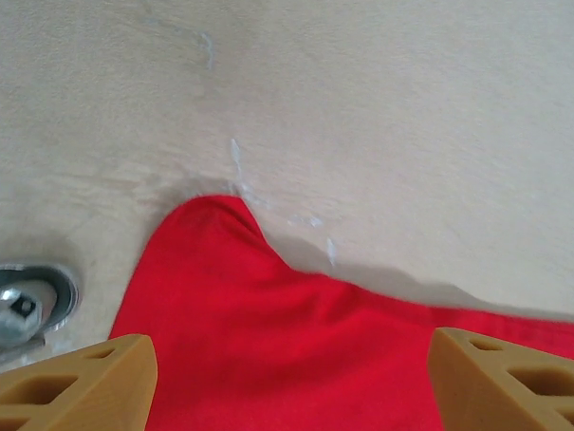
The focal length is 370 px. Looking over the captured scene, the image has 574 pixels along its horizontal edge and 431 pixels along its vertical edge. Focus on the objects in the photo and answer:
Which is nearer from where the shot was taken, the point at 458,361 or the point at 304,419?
the point at 458,361

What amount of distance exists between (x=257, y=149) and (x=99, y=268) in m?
0.084

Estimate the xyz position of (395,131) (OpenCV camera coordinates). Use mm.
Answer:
(56, -43, 191)

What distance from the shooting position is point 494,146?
211mm

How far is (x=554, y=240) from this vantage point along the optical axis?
226mm

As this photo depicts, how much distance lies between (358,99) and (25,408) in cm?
17.2

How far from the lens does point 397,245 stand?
19.2cm

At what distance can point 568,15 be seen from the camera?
0.228 metres

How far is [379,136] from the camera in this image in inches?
7.40

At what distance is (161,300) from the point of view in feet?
0.506

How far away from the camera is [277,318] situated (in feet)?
0.556

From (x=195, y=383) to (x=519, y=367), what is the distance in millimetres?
130

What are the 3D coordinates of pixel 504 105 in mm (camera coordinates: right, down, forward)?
(126, -64, 213)

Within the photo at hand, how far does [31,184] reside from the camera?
0.466 ft

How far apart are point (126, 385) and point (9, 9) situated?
148mm

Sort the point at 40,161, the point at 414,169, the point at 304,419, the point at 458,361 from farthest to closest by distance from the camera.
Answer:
the point at 414,169
the point at 304,419
the point at 40,161
the point at 458,361

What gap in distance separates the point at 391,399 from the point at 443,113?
152 mm

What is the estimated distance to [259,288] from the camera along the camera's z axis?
6.56 inches

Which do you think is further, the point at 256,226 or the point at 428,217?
the point at 428,217

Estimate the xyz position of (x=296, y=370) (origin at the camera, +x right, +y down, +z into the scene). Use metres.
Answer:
(0.004, 0.072, 0.172)

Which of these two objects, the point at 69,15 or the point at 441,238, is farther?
the point at 441,238

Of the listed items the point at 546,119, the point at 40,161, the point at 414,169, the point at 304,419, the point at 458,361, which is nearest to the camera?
the point at 458,361
